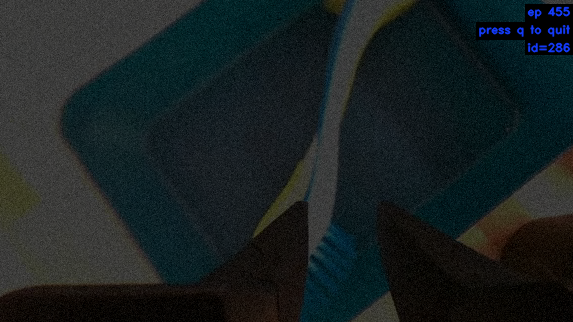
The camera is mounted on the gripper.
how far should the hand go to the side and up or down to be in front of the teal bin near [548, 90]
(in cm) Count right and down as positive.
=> (+13.7, -2.5)
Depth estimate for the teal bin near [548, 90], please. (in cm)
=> 20.4
